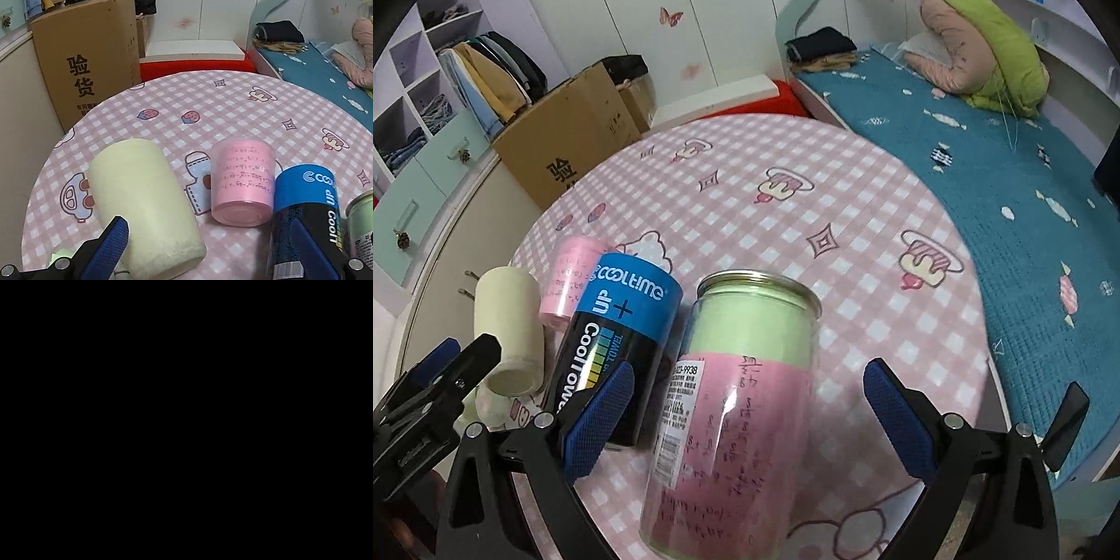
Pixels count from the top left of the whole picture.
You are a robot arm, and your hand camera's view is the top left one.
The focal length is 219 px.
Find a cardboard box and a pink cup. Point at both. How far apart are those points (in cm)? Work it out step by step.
Cardboard box: pixel (91, 58), depth ≈ 77.3 cm
Pink cup: pixel (242, 187), depth ≈ 17.8 cm
Offset across the image ≈ 70.3 cm
Depth offset = 77.3 - 17.8 = 59.5 cm
Straight-line distance = √(offset across the image² + depth offset²) = √(70.3² + 59.5²) = 92.1 cm
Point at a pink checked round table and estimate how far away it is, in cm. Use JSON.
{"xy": [244, 115], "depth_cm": 33.3}
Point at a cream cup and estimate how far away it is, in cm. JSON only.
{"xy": [143, 207], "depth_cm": 14.1}
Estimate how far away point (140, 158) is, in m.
0.163
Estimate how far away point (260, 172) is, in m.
0.187
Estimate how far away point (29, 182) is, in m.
0.699
